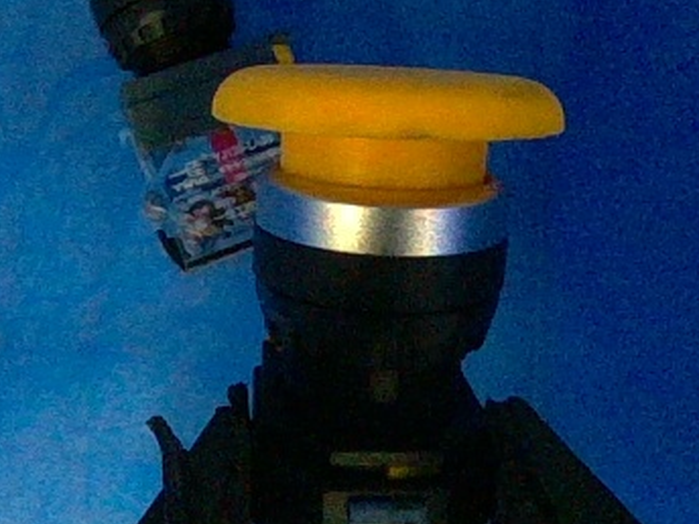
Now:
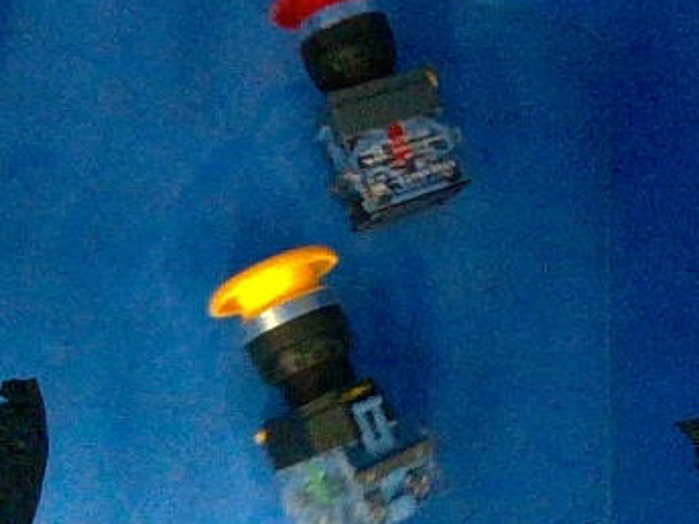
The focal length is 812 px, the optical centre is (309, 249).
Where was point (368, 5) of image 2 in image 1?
out of view
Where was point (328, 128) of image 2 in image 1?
[128, 134]
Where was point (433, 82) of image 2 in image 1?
[286, 61]
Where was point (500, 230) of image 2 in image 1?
hidden
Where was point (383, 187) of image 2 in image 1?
[205, 225]
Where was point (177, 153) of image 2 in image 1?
out of view
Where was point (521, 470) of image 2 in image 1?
out of view
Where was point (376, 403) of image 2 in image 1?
moved
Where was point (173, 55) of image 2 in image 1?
out of view
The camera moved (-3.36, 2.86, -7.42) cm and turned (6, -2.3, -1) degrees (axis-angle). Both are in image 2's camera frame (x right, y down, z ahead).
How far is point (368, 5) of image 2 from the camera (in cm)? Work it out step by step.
In image 1: out of view, so can't triangulate
Depth by eye ~ 23.3 cm
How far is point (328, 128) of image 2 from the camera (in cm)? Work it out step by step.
In image 1: (128, 134)
Lens distortion: small
With the camera's turn undone = (128, 134) rotated by (-6, 2.3, 1) degrees = (165, 218)
Disparity in x = 165 - 328 = -163 px
Pixels from centre = 165 - 309 = -144 px
Depth = (focal length * move right - pixels from centre * move ahead) / disparity = (812 * (-3.36) - (-144) * (-7.42)) / (-163) = (-2728.32 - 1068.48) / (-163) = -3796.8 / (-163) = 23.3 cm
